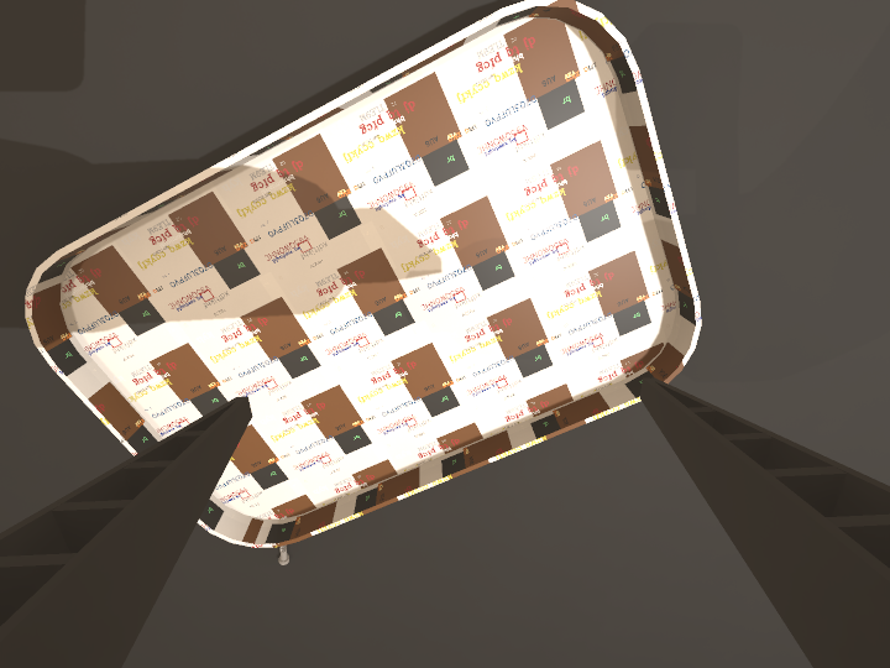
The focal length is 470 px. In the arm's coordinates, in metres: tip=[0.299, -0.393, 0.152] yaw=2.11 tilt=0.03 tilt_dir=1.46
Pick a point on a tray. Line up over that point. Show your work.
Tray: pixel (393, 278)
Where the gripper would land: (435, 282)
Error right in the image ~ -0.020 m
Error up in the image ~ 0.002 m
Image right, in the arm's axes = (cos(yaw), sin(yaw)) = (cos(2.11), sin(2.11)) = (-0.513, 0.858)
Image up, in the arm's axes = (-sin(yaw), cos(yaw)) = (-0.858, -0.513)
Move = error right * image right + error up * image up = -0.020 * (-0.513, 0.858) + 0.002 * (-0.858, -0.513) = (0.009, -0.018) m
Target = tip + move = (0.299, -0.393) + (0.009, -0.018) = (0.308, -0.411) m
Distance to move = sqrt(0.009**2 + (-0.018)**2) = 0.02012 m
Lined up before the move (within 0.02 m)? 0.02012 >= 0.02, so no
